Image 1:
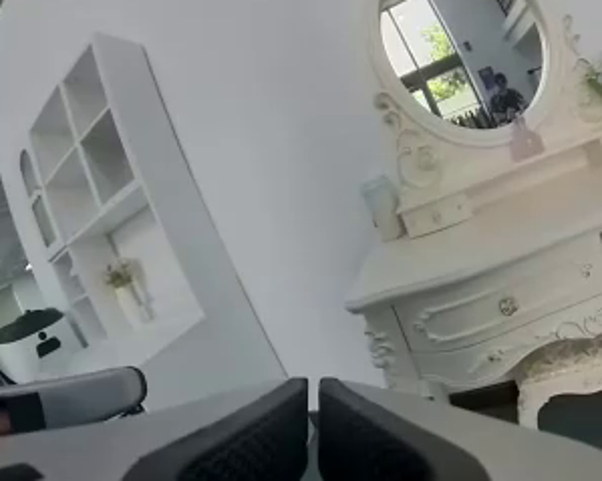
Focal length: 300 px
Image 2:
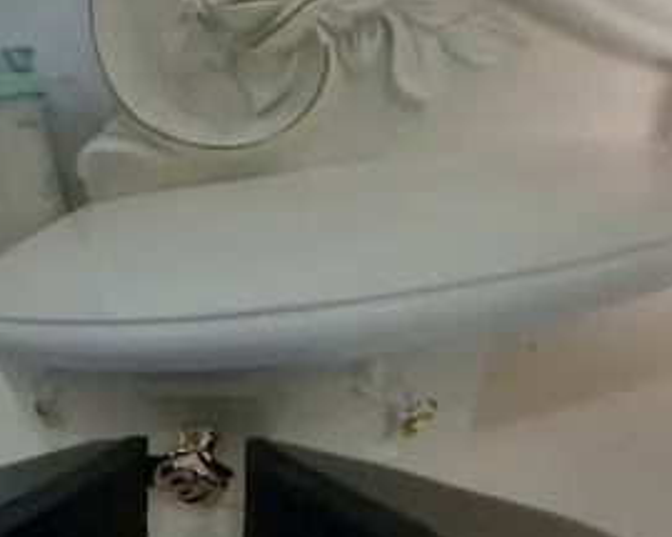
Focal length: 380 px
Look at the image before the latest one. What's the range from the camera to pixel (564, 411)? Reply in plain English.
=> Close to 74.7cm.
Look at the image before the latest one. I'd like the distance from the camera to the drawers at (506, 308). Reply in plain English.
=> The drawers at (506, 308) sits about 46.4cm away.
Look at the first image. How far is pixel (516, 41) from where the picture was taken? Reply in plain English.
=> Approximately 65.5cm.
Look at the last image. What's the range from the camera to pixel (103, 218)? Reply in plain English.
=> Roughly 14.1cm.
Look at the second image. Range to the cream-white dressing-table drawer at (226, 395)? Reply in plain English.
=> Its depth is about 10.5cm.
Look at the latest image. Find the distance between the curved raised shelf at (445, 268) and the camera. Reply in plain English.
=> I'd say 8.9cm.
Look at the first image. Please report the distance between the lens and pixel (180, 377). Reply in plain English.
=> It's 84.3cm away.
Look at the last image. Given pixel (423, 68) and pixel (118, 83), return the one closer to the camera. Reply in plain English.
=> Pixel (118, 83), it seems.
